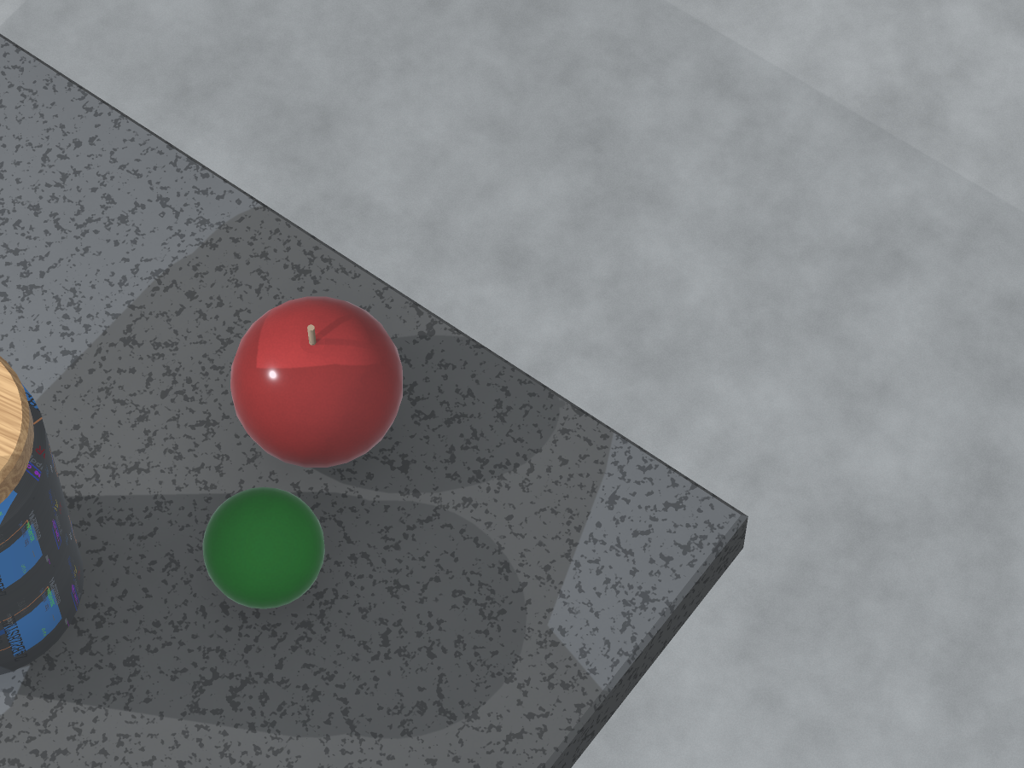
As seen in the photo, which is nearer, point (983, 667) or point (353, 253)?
point (983, 667)

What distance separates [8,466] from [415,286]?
1029mm

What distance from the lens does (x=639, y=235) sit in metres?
2.003

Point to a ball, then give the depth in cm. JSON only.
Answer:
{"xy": [264, 548], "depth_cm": 104.3}

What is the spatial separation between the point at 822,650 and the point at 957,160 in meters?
0.375

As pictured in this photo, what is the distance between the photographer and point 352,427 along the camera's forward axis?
1.067 m

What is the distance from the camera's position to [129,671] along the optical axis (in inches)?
41.93

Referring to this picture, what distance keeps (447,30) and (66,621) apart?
107.8cm

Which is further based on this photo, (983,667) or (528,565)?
(983,667)

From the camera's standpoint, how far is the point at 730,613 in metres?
1.870

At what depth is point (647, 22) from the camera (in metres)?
2.087

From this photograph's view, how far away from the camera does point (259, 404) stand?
41.97 inches

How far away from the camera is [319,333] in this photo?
3.497 ft

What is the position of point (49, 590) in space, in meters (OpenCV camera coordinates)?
(-0.158, 0.070, 1.034)

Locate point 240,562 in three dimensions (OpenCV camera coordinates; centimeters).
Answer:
(-9.4, 6.2, 104.5)

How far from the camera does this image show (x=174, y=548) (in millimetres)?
1089

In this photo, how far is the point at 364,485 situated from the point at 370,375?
2.09 inches

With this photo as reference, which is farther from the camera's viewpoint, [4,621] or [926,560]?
[926,560]
